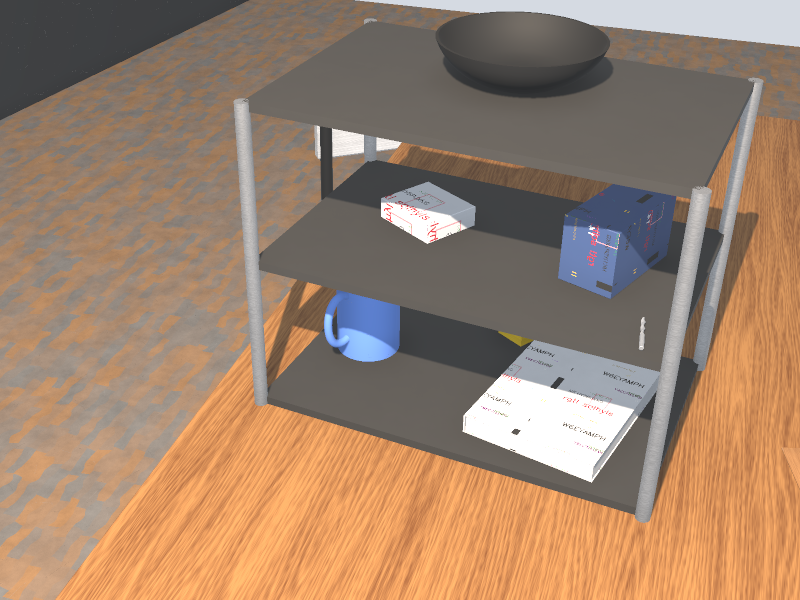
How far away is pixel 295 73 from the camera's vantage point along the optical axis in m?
1.16

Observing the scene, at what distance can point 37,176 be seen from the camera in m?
3.77

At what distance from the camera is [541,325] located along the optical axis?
3.557 ft

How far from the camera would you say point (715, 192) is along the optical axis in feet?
5.91

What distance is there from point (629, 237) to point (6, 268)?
8.372ft

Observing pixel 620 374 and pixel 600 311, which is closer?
pixel 600 311

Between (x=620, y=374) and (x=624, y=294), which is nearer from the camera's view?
(x=624, y=294)

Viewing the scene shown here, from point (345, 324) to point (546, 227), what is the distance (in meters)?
0.28

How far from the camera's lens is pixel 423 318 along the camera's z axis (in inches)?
56.52

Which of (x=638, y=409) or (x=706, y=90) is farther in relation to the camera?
(x=638, y=409)

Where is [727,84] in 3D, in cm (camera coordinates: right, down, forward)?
(35.3, -23.2, 115.2)

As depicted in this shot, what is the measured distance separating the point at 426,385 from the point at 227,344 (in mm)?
1670

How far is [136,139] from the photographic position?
4059 millimetres

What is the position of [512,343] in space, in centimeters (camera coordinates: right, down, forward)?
(14.6, 5.6, 138.8)

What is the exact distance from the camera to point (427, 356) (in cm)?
136.0

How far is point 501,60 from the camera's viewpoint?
1.19 m

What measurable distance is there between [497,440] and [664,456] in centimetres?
18.9
